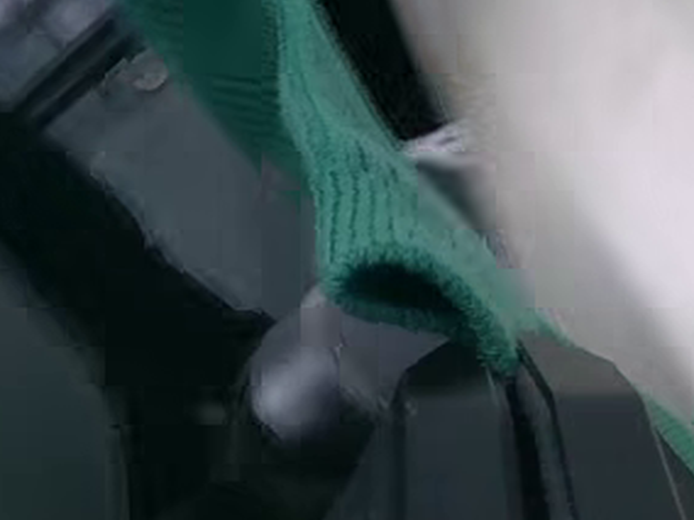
what depth is point (x=648, y=452) at
Give it in mm. 67
Depth check: is point (x=487, y=350) in front of point (x=687, y=157) from the camera's point of view? yep
Determine the distance from point (x=404, y=291) to point (x=648, y=452). Give it in mm. 29
what depth is point (x=651, y=257) at
Give it in mm. 185
How much distance lies between point (x=558, y=13) and point (x=687, y=157), point to point? Give it in mm. 62
What is the distance between the camera and point (x=404, y=291)? Give it in mm. 88
What's the camera's distance to point (x=590, y=67)? Give it in mm. 219
